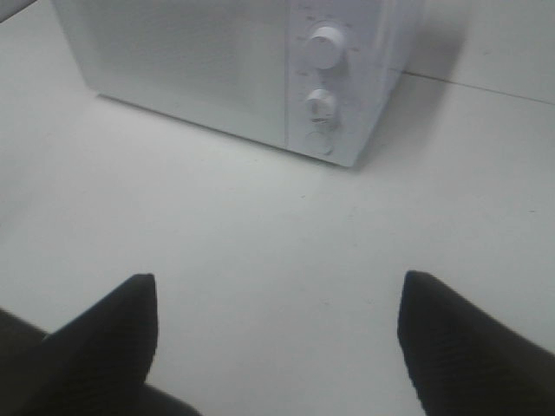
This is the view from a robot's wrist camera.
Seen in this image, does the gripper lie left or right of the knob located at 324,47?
left
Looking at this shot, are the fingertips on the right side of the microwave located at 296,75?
no
